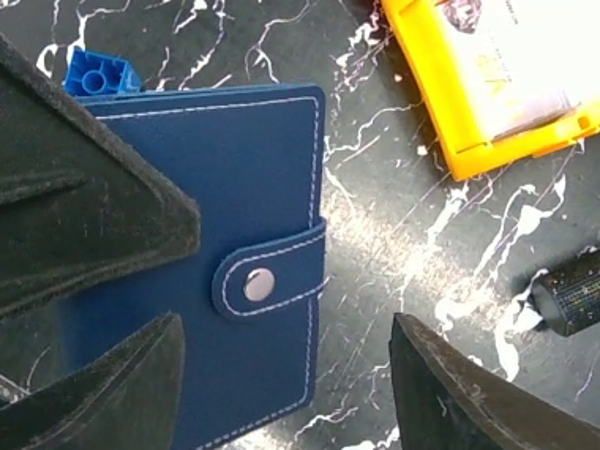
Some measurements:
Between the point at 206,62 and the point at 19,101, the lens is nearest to the point at 19,101.
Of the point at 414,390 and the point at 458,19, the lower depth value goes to the point at 414,390.
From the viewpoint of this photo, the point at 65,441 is 7 cm away.
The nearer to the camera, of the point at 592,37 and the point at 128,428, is the point at 128,428.
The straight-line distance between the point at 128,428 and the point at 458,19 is 35 cm.
